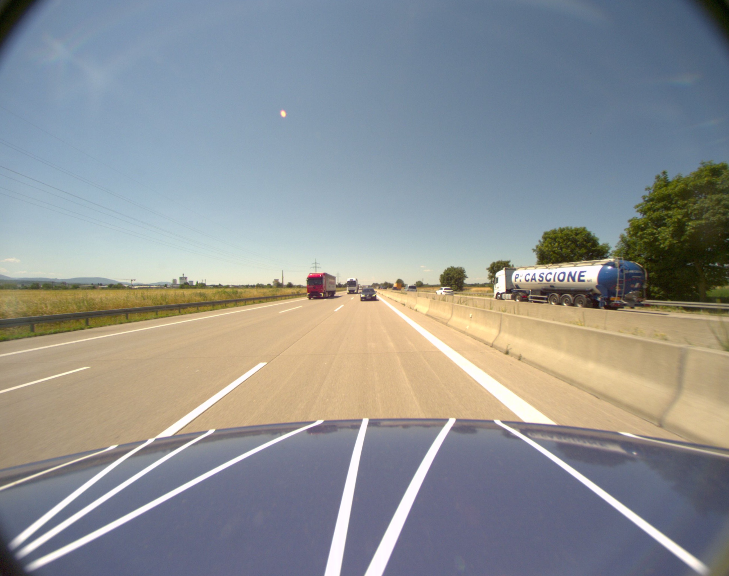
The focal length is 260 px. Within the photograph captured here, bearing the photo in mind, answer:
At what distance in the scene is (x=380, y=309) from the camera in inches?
716

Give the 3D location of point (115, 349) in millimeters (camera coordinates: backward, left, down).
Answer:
(-7758, 7593, 1766)

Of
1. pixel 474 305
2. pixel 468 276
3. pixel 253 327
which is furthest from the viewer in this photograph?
pixel 468 276

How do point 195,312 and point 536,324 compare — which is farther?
point 195,312

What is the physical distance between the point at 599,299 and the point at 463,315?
15.8 m

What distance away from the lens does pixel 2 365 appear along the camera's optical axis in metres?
6.34

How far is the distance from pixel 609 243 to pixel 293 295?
45.2m

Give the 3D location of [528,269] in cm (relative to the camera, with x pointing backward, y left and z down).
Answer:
(-2748, -1745, -224)

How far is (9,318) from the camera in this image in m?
11.7

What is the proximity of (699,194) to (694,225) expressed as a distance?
8.53 ft

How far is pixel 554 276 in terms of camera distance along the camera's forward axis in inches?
849

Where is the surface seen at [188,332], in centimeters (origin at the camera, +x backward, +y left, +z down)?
(-1062, 739, 172)

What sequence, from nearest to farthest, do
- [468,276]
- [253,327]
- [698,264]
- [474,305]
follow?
[253,327] < [474,305] < [698,264] < [468,276]

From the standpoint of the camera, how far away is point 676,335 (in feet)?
14.6

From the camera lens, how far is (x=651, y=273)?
48.0 feet

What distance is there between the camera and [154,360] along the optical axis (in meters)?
6.36

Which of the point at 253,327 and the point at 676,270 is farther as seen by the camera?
the point at 676,270

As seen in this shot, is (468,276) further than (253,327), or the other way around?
(468,276)

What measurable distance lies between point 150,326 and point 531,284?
29.4m

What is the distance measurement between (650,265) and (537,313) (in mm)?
12973

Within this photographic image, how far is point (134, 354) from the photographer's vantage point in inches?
277

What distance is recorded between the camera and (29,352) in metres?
7.65

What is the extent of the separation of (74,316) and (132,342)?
6.14m
